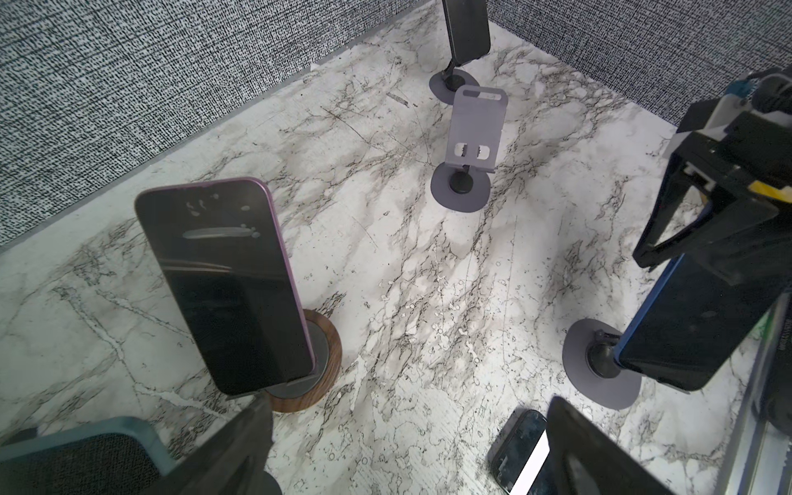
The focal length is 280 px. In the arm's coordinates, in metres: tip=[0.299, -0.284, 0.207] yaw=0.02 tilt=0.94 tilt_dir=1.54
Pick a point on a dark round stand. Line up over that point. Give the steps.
Dark round stand: at (609, 384)
Where the gripper would land: (393, 404)
Gap right in the image ≈ 0.223 m
Gap up in the image ≈ 0.015 m
Image right, in the arm's axes = (cos(yaw), sin(yaw)) = (cos(0.02), sin(0.02)) = (1.000, 0.020)
Image up, in the arm's axes = (-sin(yaw), cos(yaw)) = (-0.020, 1.000)
Move = gap right × image right + gap up × image up = 0.223 × (1.000, 0.020) + 0.015 × (-0.020, 1.000) = (0.223, 0.019) m
Goal = tip + move = (0.299, -0.284) + (0.223, 0.019) = (0.522, -0.265) m
Length of the move = √(0.223² + 0.019²) = 0.224 m
Lined up to begin with (within 0.02 m)? 0.224 ≥ 0.02, so no
